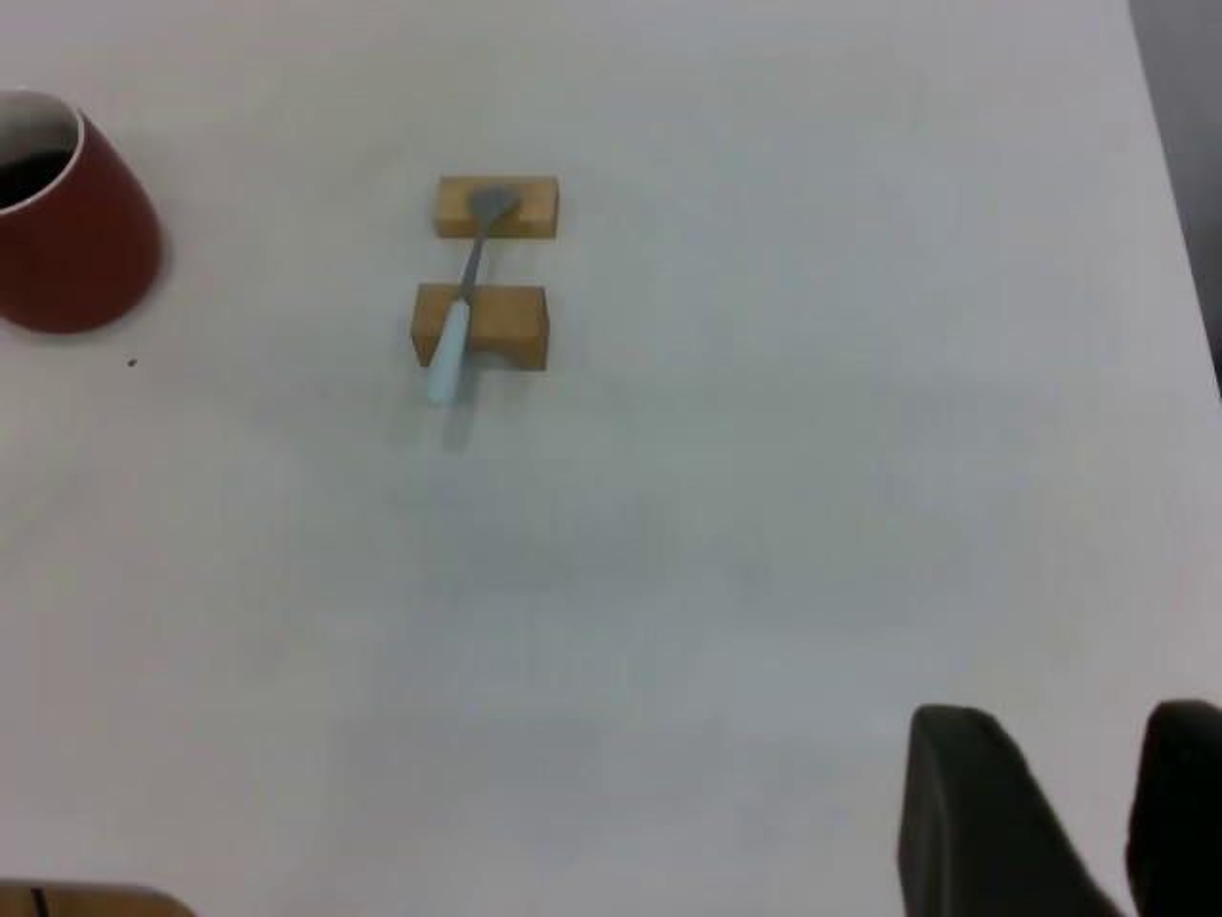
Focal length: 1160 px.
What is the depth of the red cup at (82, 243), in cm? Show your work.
Actual span: about 10.5 cm
Edges: (82, 113), (82, 331)
Apparent span = 331 - 113 = 218 px
Distance from the camera = focal length * actual span / apparent span = 1160 * 10.5 / 218 = 55.9 cm
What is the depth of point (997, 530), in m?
0.51
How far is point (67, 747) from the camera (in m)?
0.48
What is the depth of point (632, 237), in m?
0.60
